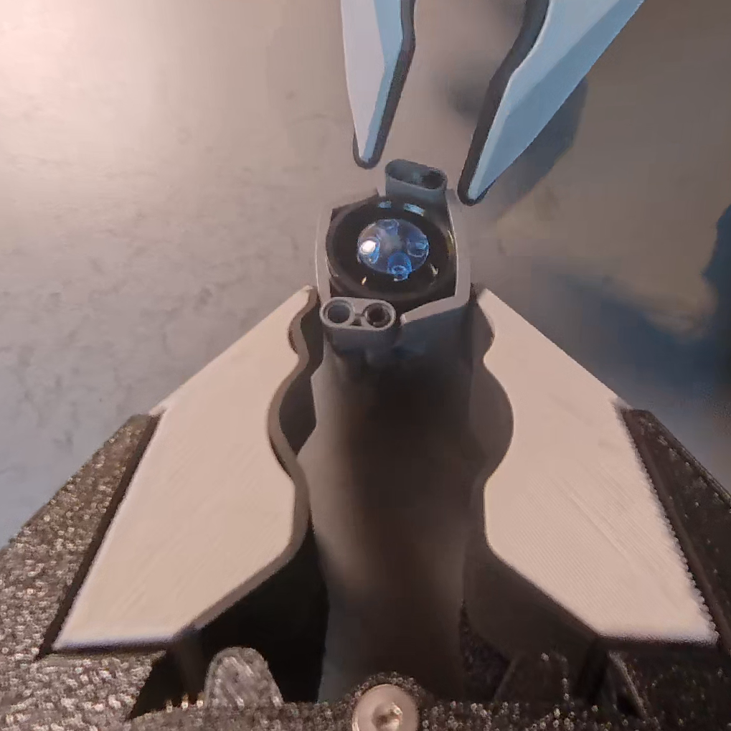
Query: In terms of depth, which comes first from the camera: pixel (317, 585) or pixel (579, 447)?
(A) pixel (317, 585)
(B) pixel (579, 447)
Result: (B)
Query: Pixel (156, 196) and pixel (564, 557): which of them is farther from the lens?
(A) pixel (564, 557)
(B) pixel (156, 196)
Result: (B)
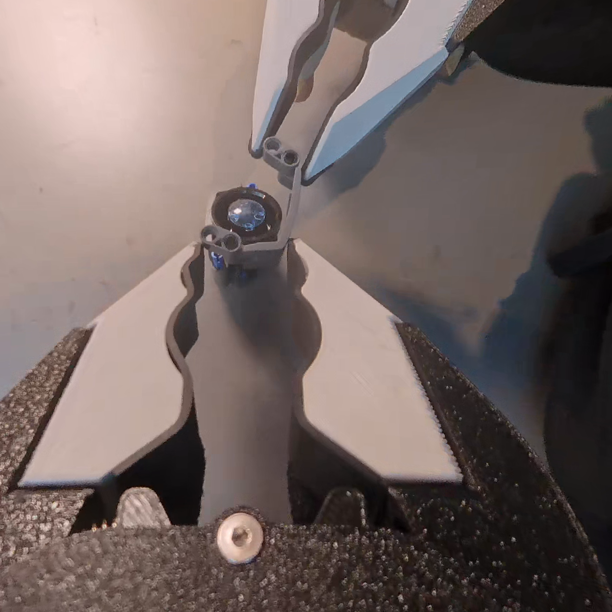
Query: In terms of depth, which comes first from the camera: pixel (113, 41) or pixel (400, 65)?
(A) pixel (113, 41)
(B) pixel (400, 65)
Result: (B)
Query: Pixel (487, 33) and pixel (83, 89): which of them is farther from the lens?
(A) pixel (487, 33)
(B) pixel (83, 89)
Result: (A)
